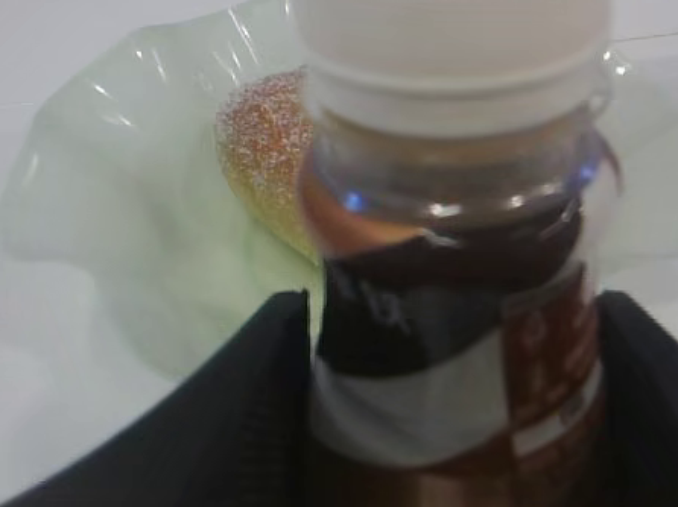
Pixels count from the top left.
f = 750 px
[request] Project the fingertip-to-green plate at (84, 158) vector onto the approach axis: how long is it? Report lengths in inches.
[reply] Close to 5.1 inches.
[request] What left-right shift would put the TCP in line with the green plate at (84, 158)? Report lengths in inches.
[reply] Should be 4.7 inches left.
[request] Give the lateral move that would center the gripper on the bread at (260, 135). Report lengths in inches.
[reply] Estimate: 2.3 inches left.
